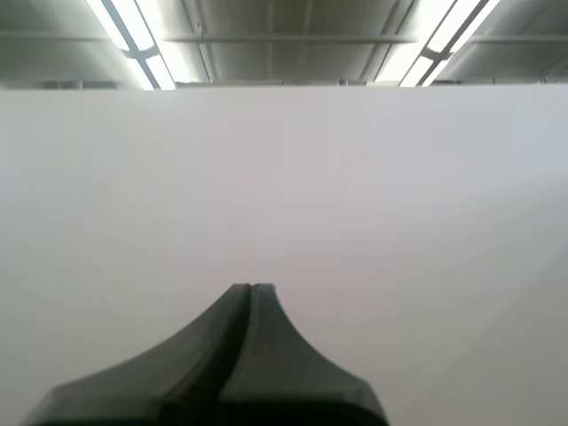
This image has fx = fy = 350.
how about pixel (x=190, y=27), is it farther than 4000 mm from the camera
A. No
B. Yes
A
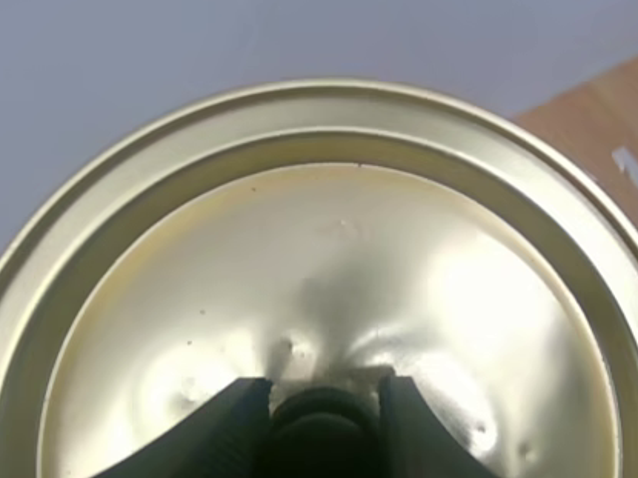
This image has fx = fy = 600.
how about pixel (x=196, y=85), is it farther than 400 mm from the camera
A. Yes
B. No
B
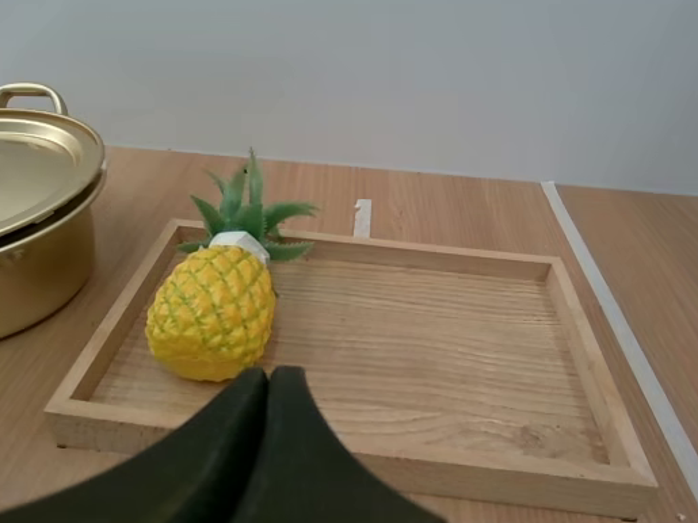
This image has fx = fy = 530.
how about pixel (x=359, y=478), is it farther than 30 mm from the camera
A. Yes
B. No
A
